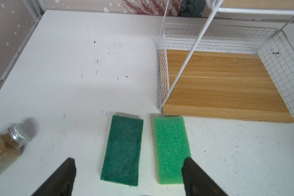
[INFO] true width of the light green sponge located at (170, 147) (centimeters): 6.9
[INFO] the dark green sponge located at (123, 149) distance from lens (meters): 0.268
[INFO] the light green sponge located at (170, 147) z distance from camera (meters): 0.271
